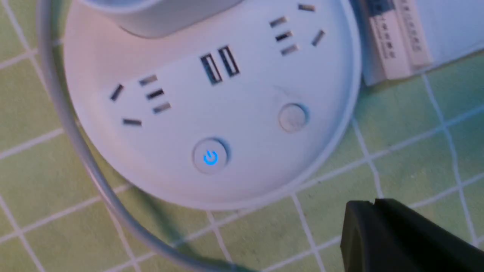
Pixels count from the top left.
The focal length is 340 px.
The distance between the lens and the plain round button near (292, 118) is 15.8 cm.
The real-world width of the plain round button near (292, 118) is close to 1.3 cm.
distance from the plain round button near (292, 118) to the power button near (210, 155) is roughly 4.2 cm
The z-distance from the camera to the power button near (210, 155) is 15.5 cm.
